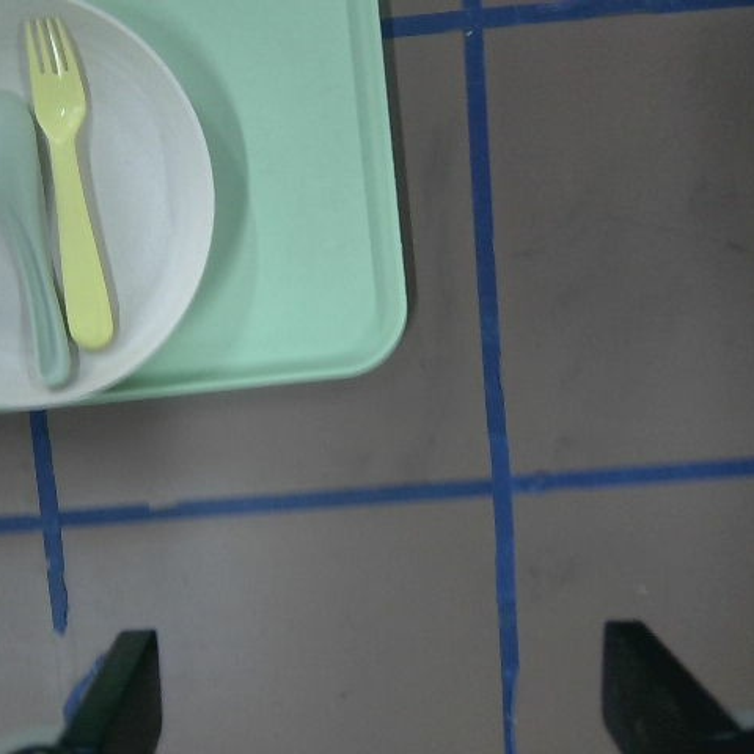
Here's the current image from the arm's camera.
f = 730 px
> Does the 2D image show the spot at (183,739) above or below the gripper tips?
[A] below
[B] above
[A] below
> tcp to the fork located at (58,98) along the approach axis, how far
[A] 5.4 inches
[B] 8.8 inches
[B] 8.8 inches
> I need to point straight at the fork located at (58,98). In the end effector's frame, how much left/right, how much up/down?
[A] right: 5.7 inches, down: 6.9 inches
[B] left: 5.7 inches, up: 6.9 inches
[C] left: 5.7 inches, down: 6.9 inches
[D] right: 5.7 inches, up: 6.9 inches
[B] left: 5.7 inches, up: 6.9 inches
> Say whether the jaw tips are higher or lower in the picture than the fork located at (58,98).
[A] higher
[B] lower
[B] lower
